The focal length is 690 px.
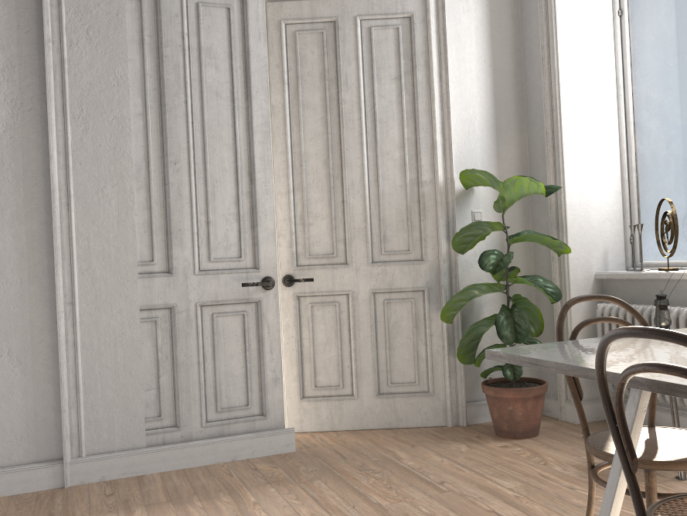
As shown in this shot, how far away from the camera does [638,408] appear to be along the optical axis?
1796 millimetres

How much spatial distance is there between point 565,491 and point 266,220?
2.15 metres

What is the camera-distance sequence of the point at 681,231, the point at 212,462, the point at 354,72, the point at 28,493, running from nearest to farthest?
1. the point at 28,493
2. the point at 212,462
3. the point at 681,231
4. the point at 354,72

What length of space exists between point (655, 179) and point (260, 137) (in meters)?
2.47

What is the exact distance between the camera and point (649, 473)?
6.62 feet

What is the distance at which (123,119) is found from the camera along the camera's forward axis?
147 inches

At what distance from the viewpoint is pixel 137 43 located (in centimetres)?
380

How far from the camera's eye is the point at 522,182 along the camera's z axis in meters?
3.95

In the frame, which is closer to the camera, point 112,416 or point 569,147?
point 112,416

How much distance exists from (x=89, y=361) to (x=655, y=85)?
3.72 m

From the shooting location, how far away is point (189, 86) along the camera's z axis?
3.90 m

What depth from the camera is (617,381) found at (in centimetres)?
152

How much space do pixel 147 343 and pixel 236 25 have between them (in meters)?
1.90

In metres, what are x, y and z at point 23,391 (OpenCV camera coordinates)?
(-1.63, 0.68, 3.52)

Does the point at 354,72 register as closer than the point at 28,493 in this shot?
No

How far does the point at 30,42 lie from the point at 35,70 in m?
0.15

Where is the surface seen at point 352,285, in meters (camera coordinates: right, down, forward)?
(0.06, 0.18, 4.43)

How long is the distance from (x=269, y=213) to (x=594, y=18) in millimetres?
2479

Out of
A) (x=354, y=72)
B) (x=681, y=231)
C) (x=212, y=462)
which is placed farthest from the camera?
(x=354, y=72)

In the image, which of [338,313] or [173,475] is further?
[338,313]

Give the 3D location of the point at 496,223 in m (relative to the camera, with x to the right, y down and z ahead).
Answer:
(0.93, -0.21, 4.17)

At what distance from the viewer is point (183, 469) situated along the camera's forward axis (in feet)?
12.3

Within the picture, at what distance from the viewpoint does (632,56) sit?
174 inches
